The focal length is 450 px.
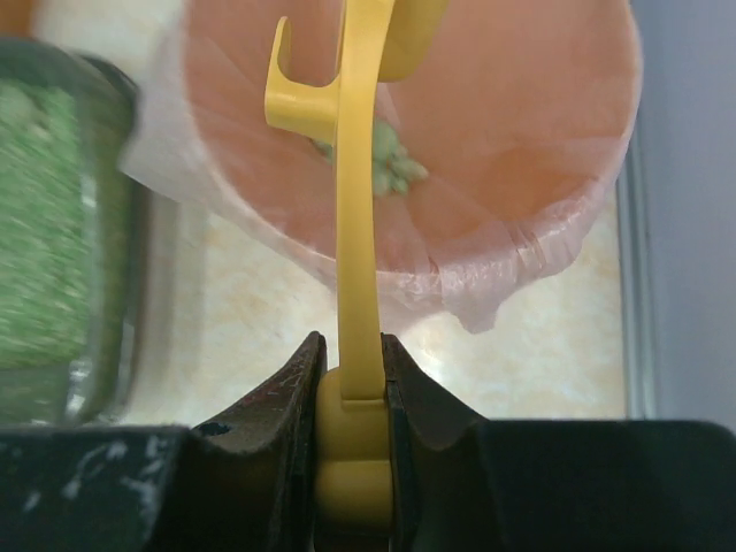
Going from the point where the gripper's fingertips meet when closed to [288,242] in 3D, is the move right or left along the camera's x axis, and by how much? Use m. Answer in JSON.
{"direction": "left", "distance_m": 0.033}

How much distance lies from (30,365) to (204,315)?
15.9cm

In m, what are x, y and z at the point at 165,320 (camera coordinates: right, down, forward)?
(-0.201, 0.040, 0.444)

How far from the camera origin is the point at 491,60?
0.986 ft

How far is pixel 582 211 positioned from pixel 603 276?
30.0cm

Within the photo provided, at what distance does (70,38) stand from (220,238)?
0.268 meters

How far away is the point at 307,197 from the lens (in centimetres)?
27.3

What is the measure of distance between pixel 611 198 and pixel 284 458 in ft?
1.671

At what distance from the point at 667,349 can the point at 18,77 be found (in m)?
0.704

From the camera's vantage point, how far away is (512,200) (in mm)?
281

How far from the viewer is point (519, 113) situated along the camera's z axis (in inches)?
11.57

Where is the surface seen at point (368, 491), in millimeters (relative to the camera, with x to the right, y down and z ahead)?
(0, 40, 86)

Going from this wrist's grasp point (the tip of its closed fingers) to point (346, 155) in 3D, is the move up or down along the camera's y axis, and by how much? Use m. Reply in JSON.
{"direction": "up", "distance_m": 0.050}

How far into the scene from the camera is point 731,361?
0.398 m

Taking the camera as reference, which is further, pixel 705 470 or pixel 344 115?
pixel 344 115

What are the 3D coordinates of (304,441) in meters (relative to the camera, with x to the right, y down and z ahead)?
(-0.013, 0.033, 0.092)

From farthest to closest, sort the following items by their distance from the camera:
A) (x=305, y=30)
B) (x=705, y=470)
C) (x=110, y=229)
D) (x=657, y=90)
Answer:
(x=657, y=90) > (x=110, y=229) > (x=305, y=30) > (x=705, y=470)

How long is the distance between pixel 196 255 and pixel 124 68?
21.5cm

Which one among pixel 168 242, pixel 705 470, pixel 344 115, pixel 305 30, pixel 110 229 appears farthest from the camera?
pixel 168 242

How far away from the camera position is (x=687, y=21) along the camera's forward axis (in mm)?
451

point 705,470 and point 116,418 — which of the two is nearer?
point 705,470

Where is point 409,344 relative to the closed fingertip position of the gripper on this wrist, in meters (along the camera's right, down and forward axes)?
(0.046, 0.045, 0.305)

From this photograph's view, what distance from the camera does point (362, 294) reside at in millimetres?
103

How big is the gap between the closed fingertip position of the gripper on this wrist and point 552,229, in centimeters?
12.0

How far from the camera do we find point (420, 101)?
35.6 cm

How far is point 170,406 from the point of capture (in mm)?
436

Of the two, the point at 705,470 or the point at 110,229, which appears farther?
the point at 110,229
